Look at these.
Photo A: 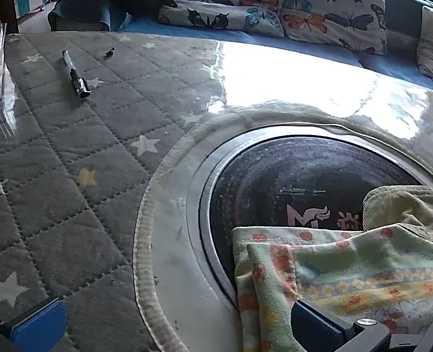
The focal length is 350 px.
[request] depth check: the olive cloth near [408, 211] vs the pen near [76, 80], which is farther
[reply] That's the pen.
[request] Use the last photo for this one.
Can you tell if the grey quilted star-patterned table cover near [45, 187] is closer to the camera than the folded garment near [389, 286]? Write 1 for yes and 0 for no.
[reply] 0
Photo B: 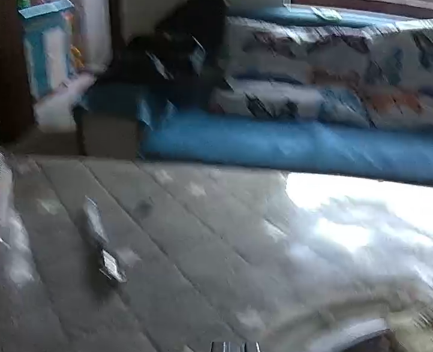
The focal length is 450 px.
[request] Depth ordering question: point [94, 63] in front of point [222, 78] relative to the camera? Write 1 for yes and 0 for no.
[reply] 0
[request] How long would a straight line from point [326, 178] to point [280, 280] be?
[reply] Somewhere around 7.6 inches.
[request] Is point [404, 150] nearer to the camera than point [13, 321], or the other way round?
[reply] Point [13, 321] is nearer.
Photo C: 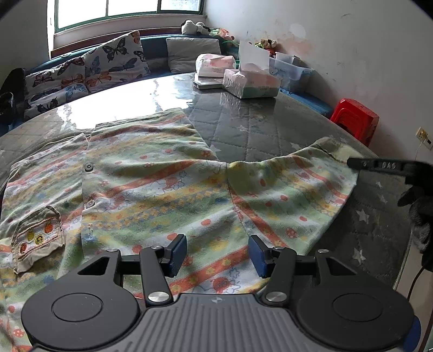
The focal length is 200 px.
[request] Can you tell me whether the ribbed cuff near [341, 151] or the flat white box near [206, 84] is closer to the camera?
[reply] It's the ribbed cuff.
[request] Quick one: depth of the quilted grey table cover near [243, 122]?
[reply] About 13.9 inches.
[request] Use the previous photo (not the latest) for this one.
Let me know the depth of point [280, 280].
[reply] Roughly 14.0 inches.
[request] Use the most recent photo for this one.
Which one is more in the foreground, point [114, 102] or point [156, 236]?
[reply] The closer one is point [156, 236].
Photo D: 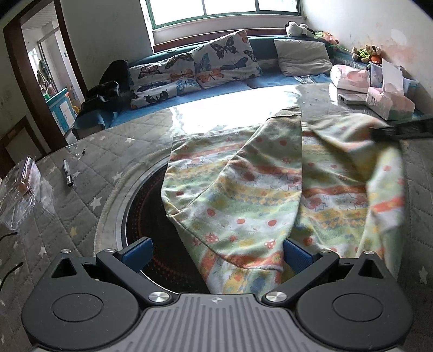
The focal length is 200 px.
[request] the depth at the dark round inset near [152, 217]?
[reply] Depth: 9.6 inches.
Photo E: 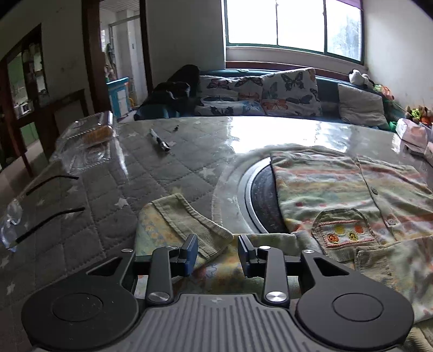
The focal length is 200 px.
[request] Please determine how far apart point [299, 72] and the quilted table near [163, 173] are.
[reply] It comes to 72.2 inches.
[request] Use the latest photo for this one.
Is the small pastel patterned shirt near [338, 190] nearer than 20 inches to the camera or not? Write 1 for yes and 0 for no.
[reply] 1
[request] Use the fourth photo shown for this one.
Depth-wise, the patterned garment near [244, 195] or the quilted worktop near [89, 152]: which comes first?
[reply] Pretty sure it's the patterned garment.
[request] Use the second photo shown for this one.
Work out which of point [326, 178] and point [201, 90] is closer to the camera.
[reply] Point [326, 178] sits closer.
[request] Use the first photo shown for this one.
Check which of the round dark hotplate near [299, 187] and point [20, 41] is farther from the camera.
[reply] Point [20, 41] is further away.
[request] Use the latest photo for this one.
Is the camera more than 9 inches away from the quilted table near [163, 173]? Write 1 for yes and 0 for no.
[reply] 1
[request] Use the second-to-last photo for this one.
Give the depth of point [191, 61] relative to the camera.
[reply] It's 57.9 inches away.
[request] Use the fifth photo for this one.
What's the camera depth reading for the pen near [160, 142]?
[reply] 15.0 inches.
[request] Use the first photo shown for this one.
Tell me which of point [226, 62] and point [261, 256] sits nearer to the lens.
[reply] Point [261, 256] is in front.
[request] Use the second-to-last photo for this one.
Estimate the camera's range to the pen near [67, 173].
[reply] It's 13.3 inches away.
